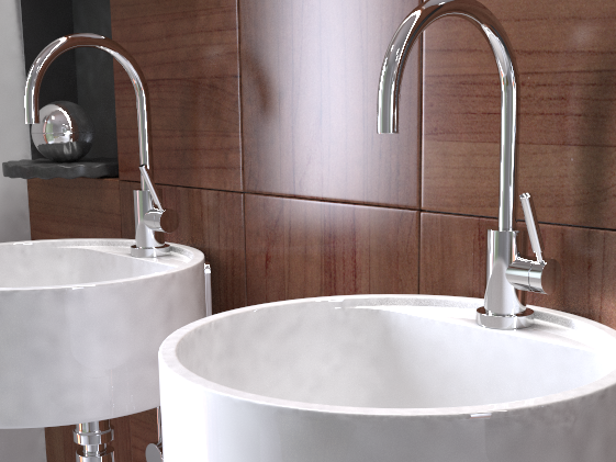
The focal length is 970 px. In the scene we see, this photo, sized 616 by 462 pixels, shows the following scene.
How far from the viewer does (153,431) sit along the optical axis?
61.5 inches

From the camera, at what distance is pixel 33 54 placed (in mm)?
1781

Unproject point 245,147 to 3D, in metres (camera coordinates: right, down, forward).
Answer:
(-0.08, -0.11, 1.31)

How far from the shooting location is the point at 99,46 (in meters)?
1.34

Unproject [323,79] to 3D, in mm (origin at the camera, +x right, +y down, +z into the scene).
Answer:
(19, -182, 1191)

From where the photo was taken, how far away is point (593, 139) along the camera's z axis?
93cm

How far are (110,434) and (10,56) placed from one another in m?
0.75

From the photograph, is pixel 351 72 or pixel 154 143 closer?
pixel 351 72

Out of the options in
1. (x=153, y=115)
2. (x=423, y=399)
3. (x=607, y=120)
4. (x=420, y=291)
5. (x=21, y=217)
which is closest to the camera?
(x=607, y=120)

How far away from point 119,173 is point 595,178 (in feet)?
2.79

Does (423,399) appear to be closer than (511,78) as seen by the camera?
No

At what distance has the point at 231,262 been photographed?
4.48 ft

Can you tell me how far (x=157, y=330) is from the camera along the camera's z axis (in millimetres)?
1200

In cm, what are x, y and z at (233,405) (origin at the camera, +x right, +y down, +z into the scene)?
(-5, 13, 70)

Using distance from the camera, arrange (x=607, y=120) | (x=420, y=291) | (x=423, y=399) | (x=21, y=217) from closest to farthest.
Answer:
(x=607, y=120) < (x=423, y=399) < (x=420, y=291) < (x=21, y=217)

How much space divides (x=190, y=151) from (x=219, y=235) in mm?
130

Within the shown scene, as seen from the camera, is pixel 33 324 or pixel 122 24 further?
pixel 122 24

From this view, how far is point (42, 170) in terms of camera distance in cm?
157

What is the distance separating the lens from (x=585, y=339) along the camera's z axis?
0.89 meters

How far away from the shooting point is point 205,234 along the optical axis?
55.2 inches

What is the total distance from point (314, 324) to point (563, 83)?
0.35 m

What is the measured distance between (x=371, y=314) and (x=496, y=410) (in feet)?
1.28

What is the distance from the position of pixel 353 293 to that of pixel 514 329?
0.29m
